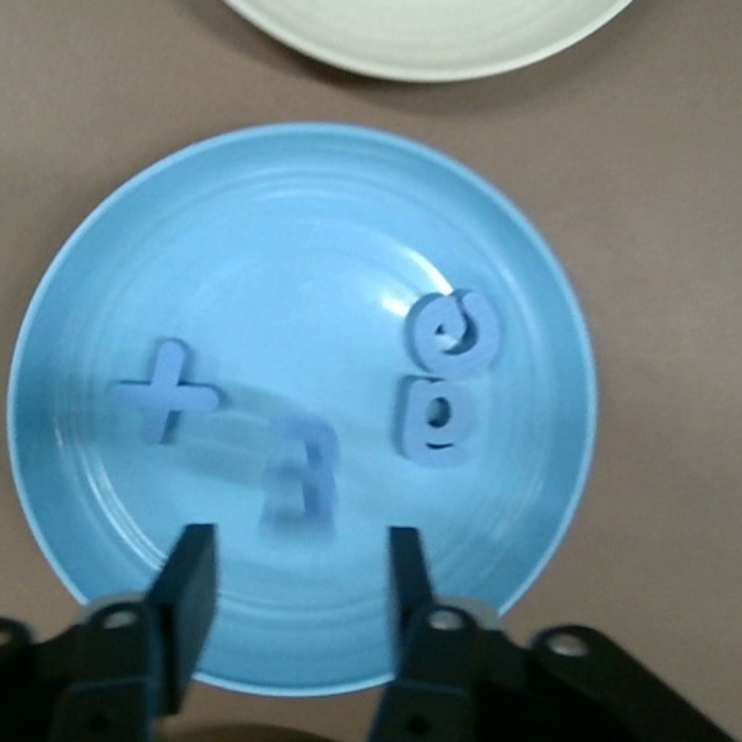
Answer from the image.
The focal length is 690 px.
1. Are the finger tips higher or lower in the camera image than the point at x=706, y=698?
Higher.
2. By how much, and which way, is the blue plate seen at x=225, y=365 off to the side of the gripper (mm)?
Left 31 millimeters.
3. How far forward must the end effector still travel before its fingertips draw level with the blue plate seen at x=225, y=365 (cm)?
Approximately 8.0 centimeters.
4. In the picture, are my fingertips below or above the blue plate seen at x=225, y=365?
Below.
